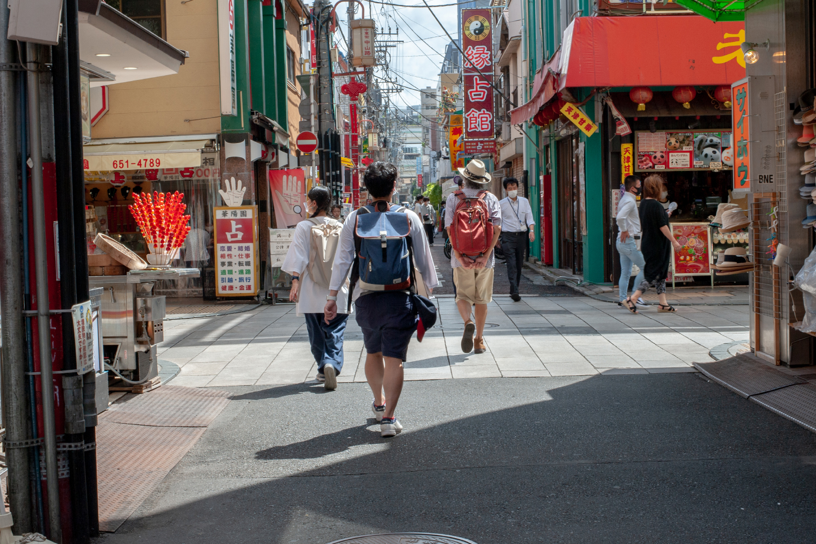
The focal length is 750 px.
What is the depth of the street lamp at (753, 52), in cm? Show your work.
Endpoints: (740, 46), (770, 46)
Actual span ≈ 25.4 cm
Apparent span = 770 − 740 = 30 px
Depth = focal length × actual span ÷ apparent span = 750 × 25.4 ÷ 30 = 635.0 cm
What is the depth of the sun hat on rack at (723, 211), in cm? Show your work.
Endpoints: (712, 226), (737, 204)
Actual span ≈ 31.0 cm
Apparent span = √((737 − 712)² + (226 − 204)²) = 33 px
Depth = focal length × actual span ÷ apparent span = 750 × 31.0 ÷ 33 = 704.5 cm
